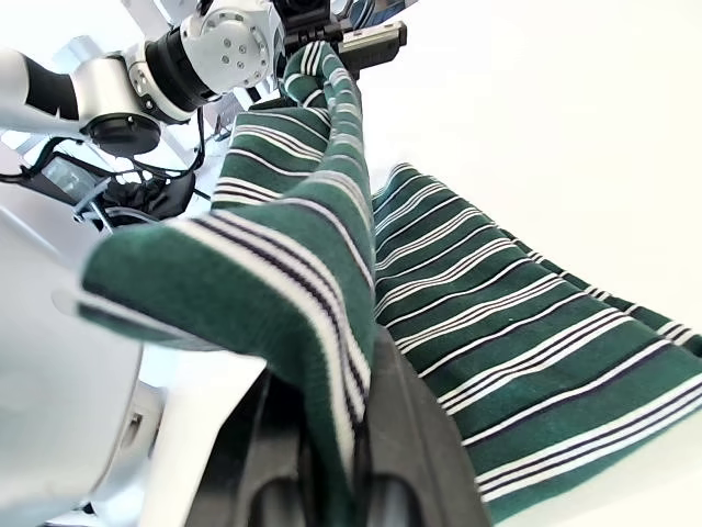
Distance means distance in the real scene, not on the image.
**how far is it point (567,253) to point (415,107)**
approx. 28.1 cm

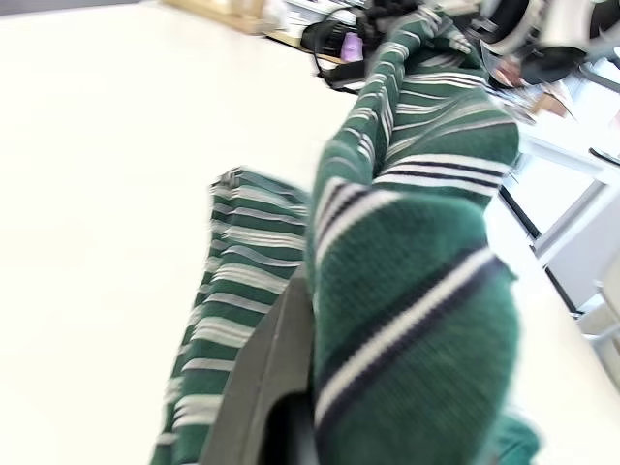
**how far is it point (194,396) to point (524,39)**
approx. 39.6 cm

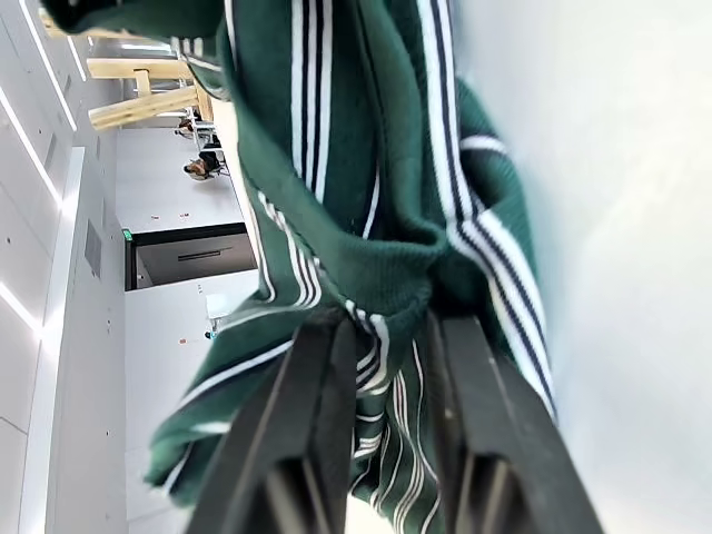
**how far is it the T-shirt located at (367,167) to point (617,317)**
approx. 6.7 cm

